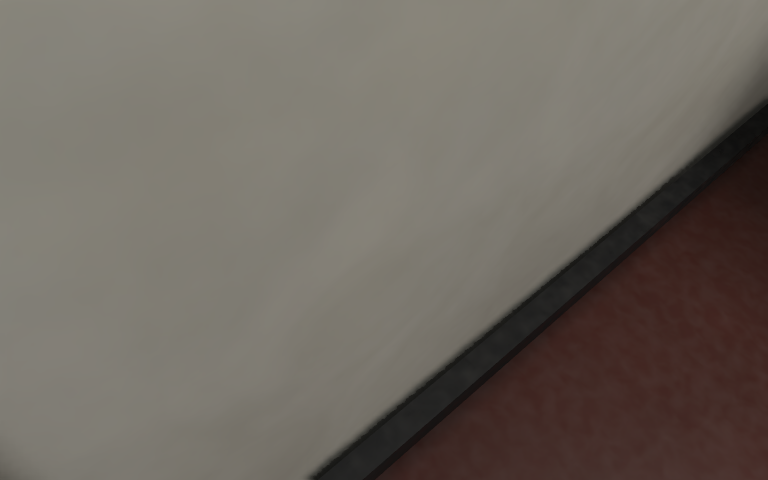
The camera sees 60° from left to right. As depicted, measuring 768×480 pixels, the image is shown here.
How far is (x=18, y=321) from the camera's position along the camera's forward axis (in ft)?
1.63

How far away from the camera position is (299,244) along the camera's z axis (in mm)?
716

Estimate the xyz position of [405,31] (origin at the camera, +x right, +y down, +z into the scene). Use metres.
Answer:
(0.019, -0.186, 0.594)

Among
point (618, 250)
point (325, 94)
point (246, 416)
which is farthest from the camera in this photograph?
point (618, 250)

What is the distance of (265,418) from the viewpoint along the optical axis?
993mm

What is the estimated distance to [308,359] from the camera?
3.137 feet

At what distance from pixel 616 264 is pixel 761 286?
447 mm

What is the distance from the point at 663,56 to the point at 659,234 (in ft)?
3.18

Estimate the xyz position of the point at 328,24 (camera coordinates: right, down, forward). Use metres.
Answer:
(-0.043, -0.168, 0.518)

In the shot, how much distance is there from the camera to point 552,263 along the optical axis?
1684mm

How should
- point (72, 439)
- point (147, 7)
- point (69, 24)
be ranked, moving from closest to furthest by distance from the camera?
point (69, 24)
point (147, 7)
point (72, 439)

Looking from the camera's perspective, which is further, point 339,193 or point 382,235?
point 382,235

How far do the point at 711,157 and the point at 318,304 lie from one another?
5.652 ft

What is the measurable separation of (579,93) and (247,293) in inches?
23.67

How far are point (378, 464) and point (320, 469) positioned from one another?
0.413 feet

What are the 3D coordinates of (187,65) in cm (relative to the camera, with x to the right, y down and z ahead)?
(-13.2, -11.7, 44.8)

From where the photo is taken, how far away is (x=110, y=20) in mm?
386

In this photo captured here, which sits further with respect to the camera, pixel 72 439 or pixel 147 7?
pixel 72 439

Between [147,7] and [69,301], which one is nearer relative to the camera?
[147,7]

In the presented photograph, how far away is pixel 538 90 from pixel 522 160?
0.517 ft

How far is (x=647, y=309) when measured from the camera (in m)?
1.86

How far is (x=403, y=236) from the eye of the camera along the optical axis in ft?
2.95

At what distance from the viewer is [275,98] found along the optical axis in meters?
0.53
